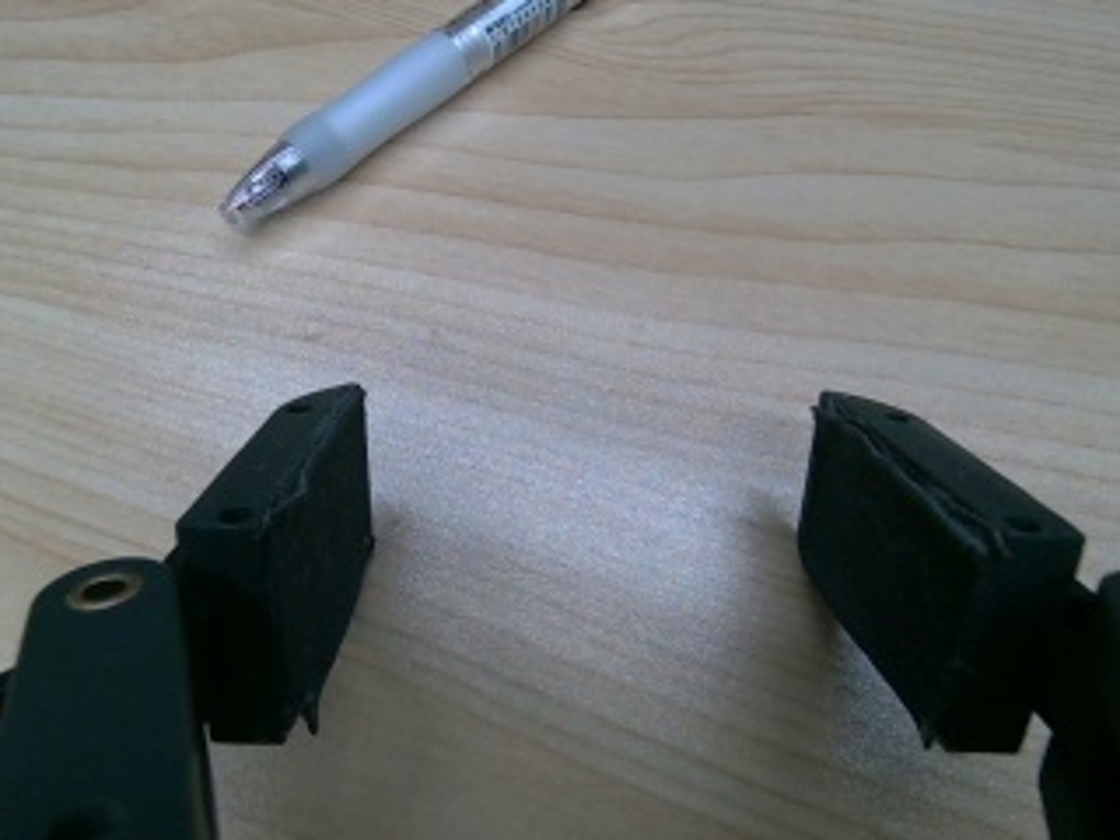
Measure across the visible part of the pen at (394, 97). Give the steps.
Real span: about 1.1 cm
Edges: (378, 72), (413, 124)
Span in the image = sqrt((413 - 378)^2 + (124 - 72)^2) = 63 px
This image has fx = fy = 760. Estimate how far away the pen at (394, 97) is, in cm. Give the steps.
Distance from the camera = focal length * real span / span in the image = 760 * 1.1 / 63 = 13.3 cm
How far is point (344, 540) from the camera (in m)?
0.081
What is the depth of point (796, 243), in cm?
13.4
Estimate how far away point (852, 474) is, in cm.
8.3
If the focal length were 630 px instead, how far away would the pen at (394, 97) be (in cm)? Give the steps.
Distance from the camera = focal length * real span / span in the image = 630 * 1.1 / 63 = 11.0 cm
